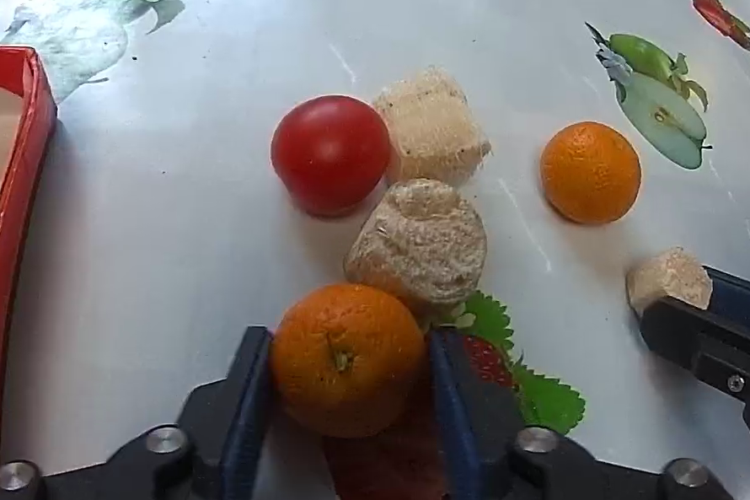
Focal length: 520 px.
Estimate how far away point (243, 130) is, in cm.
16.5
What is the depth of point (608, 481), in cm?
7.0
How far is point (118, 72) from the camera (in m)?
0.170
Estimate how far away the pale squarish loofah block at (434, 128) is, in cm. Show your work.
Physical size ≈ 2.6 cm
Endpoints: (390, 137), (476, 121)
Size in the image = √((476 − 390)² + (137 − 121)²) = 87 px
Distance from the camera = focal length × physical size / size in the image = 520 × 2.6 / 87 = 15.5 cm
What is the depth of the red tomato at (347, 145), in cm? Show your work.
Physical size ≈ 3.2 cm
Endpoints: (283, 184), (385, 123)
Size in the image = √((385 − 283)² + (184 − 123)²) = 119 px
Distance from the camera = focal length × physical size / size in the image = 520 × 3.2 / 119 = 14.0 cm
